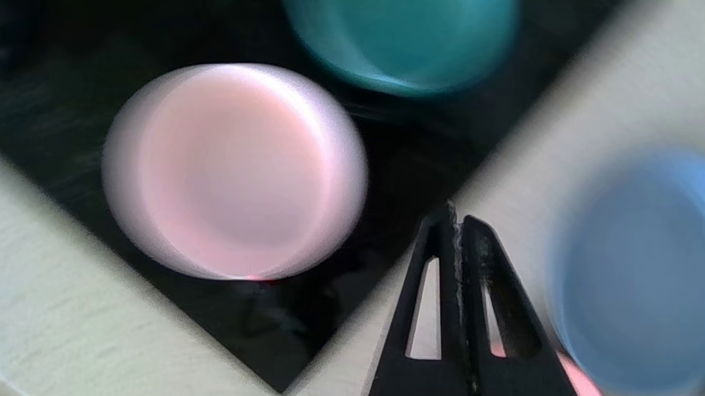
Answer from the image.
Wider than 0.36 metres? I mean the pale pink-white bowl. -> no
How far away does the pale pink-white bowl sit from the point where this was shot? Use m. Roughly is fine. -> 0.30 metres
